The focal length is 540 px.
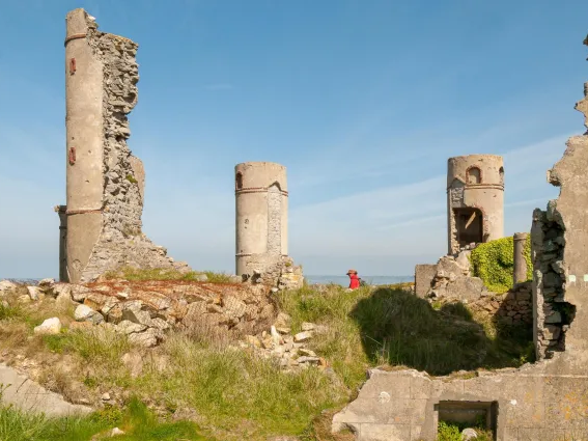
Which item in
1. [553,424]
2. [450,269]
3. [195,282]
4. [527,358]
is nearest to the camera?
[553,424]

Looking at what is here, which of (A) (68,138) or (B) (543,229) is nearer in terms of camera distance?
(B) (543,229)

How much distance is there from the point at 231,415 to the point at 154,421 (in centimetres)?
100

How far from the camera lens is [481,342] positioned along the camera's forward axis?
10.7 metres

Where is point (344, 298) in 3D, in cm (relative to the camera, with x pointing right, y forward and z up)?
(112, 1185, -172)

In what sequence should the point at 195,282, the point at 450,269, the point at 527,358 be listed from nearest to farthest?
the point at 527,358
the point at 195,282
the point at 450,269

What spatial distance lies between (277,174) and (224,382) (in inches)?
576

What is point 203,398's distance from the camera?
7172 millimetres

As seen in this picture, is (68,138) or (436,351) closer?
(436,351)

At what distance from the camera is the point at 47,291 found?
9.13 m

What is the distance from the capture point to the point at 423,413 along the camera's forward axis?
21.8ft

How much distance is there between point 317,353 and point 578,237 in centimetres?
476

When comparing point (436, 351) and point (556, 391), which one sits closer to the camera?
point (556, 391)

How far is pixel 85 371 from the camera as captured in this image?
7.27 meters

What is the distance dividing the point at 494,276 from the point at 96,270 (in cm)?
1302

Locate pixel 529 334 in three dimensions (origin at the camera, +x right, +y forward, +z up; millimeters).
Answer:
(4878, 11219, -2366)

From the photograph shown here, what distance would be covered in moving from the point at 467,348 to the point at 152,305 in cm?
604

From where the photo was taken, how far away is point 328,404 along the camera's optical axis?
7543 mm

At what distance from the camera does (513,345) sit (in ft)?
35.9

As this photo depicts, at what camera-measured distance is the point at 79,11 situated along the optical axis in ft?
42.6

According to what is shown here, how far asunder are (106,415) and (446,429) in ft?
14.2

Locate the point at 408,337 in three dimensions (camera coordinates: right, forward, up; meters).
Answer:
(2.23, 10.52, -2.29)

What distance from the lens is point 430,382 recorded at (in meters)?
6.66
